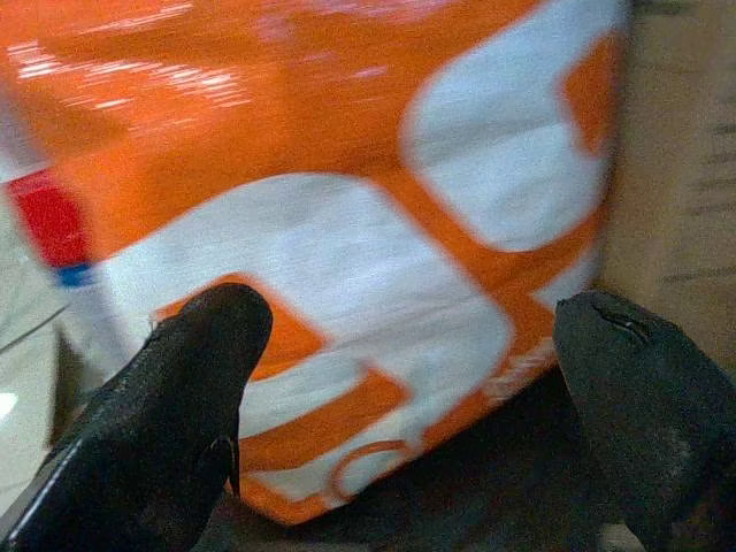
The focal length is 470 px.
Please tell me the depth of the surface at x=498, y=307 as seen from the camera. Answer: Approximately 26.4 centimeters.
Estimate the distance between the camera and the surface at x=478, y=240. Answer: Approximately 23.4 centimeters.
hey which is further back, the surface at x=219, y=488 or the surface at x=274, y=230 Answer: The surface at x=274, y=230, it's more distant.
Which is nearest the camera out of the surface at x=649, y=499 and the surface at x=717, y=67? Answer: That's the surface at x=649, y=499.
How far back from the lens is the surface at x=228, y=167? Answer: Maybe 18.3 centimeters.
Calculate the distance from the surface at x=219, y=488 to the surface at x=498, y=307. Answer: approx 21.3 centimeters
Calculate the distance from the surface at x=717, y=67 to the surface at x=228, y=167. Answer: It's about 22.4 centimeters.
